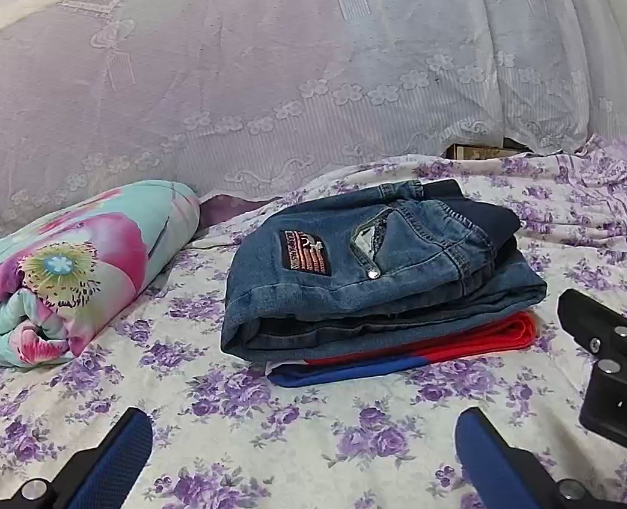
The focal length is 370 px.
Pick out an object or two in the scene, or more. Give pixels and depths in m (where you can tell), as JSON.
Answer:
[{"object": "lace-covered headboard", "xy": [245, 65]}, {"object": "rolled floral blanket", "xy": [60, 282], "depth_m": 0.290}]

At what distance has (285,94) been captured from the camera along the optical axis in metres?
0.611

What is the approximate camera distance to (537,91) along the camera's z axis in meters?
0.570

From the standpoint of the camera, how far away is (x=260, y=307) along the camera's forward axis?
23.2cm

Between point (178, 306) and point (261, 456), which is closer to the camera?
point (261, 456)

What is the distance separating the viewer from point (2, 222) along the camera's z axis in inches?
23.56

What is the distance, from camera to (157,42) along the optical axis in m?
0.568

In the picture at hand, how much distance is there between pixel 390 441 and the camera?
0.616 ft

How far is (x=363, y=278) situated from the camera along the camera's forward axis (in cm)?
25.6

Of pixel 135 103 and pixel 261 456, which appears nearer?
pixel 261 456

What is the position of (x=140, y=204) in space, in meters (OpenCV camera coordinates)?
(-0.248, -0.079, 0.495)

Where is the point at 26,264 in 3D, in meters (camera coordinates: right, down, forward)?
(-0.278, -0.002, 0.280)

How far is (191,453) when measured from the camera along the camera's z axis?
193 millimetres

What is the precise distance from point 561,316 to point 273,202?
22.28 inches

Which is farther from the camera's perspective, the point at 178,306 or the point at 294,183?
the point at 294,183

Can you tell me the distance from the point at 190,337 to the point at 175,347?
18 millimetres

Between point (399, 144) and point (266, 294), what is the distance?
468 millimetres

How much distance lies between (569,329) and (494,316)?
0.480 feet
